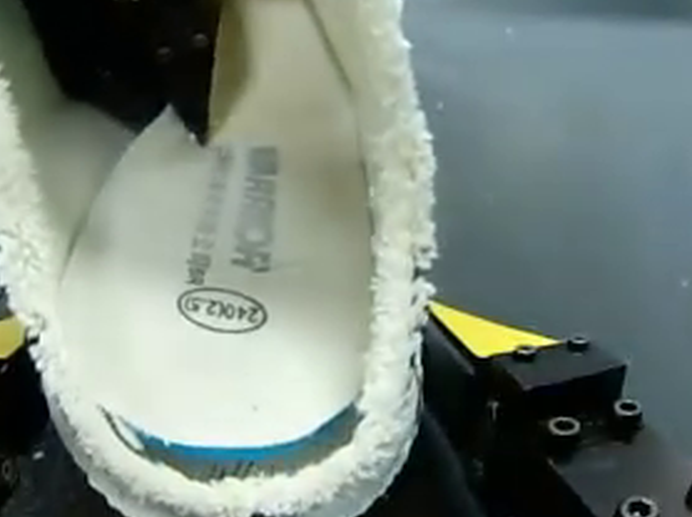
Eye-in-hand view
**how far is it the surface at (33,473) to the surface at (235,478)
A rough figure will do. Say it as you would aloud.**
fifty-eight millimetres

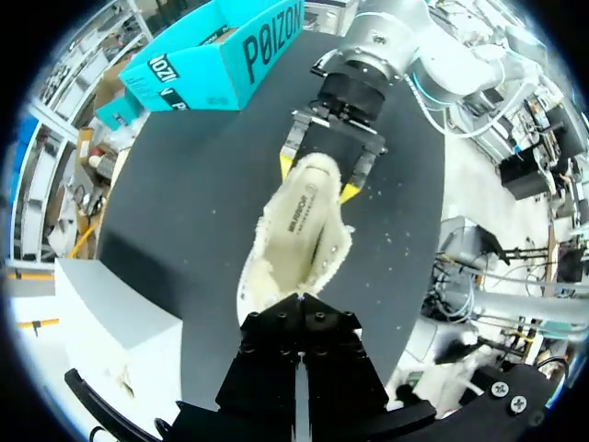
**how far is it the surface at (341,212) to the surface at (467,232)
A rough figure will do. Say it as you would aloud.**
nine hundred three millimetres

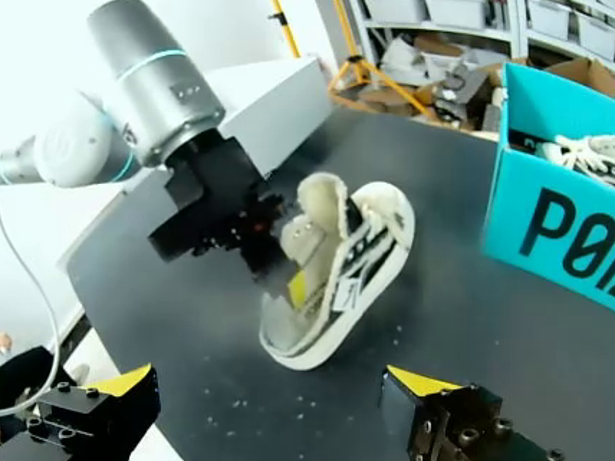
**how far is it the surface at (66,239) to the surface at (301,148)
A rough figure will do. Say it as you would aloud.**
one thousand four hundred two millimetres

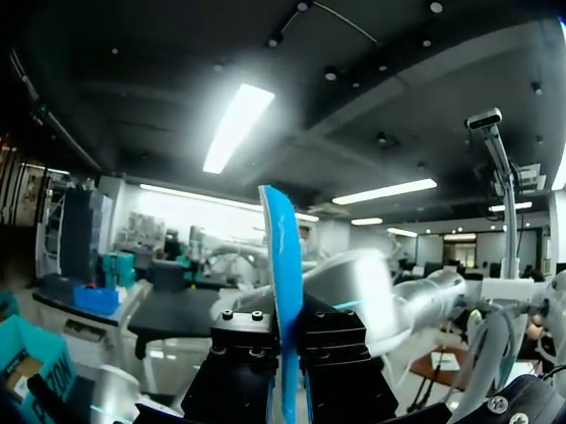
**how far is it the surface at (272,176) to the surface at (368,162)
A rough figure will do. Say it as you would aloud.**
two thousand eight hundred twenty-five millimetres

